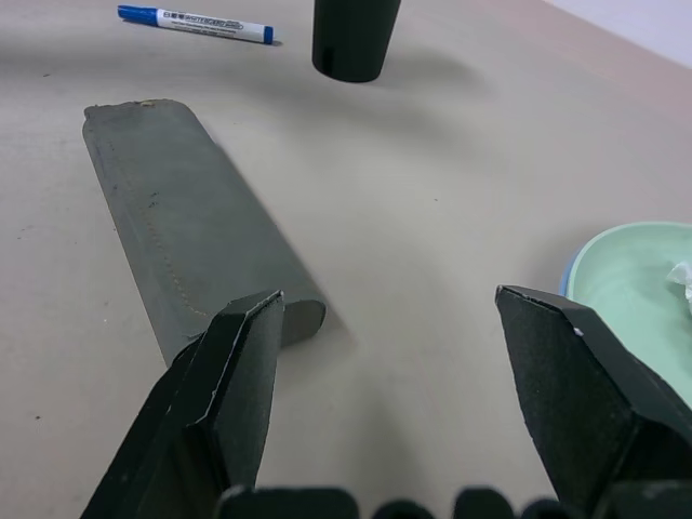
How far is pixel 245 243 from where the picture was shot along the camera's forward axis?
16.7 centimetres

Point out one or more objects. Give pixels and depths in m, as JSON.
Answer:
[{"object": "blue-ended marker", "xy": [196, 21], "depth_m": 0.352}]

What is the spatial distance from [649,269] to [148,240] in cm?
23.4

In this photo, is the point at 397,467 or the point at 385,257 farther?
the point at 385,257

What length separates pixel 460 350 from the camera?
17.7 centimetres

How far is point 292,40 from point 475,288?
0.294 m

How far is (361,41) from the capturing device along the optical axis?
0.316 meters

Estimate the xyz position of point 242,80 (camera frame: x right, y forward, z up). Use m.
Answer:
(-0.071, 0.310, 0.131)

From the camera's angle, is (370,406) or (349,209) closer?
(370,406)

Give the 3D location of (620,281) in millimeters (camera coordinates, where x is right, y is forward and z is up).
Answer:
(135, 204, -11)

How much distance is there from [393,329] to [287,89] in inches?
8.41

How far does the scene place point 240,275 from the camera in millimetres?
155

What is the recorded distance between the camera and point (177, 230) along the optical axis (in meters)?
0.165

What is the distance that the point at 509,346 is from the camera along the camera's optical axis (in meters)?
0.097

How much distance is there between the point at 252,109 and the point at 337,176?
87 millimetres

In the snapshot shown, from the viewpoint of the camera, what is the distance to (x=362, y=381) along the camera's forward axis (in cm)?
16.0

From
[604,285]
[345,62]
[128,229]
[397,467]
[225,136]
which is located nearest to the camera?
[397,467]

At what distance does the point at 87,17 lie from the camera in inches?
13.53
